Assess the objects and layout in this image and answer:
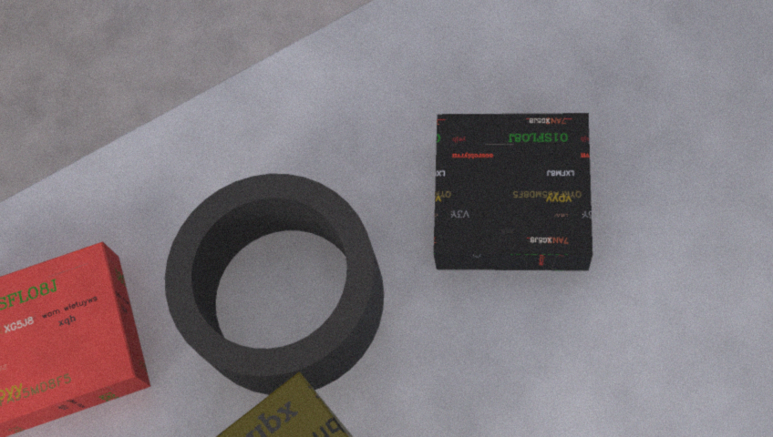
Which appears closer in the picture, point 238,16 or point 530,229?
point 530,229

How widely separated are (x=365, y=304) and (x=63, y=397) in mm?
158

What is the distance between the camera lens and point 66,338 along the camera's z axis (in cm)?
53.0

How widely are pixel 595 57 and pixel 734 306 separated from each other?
15.6 centimetres

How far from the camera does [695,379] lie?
1.704 feet

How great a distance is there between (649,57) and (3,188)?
51.14 inches

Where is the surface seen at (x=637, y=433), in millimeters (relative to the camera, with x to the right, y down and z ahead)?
(122, 104, 513)

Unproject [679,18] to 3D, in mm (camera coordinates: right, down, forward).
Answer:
(163, -111, 589)

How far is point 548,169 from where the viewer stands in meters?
0.536

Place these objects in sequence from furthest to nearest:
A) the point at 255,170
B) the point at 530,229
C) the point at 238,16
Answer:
1. the point at 238,16
2. the point at 255,170
3. the point at 530,229

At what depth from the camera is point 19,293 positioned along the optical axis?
541 mm

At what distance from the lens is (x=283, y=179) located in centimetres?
52.6

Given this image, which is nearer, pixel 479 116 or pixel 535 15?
pixel 479 116

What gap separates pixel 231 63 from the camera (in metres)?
1.686

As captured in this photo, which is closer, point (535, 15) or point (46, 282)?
point (46, 282)

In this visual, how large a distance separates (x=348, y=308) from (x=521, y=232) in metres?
0.096

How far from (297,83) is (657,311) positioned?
23.3 cm

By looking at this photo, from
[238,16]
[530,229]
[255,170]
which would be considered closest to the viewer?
[530,229]

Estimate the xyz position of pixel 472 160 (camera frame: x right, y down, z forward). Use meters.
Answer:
(0.044, -0.030, 0.542)

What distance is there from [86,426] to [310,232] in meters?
0.152

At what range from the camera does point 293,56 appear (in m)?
0.604

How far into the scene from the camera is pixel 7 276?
545mm

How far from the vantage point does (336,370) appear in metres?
0.523
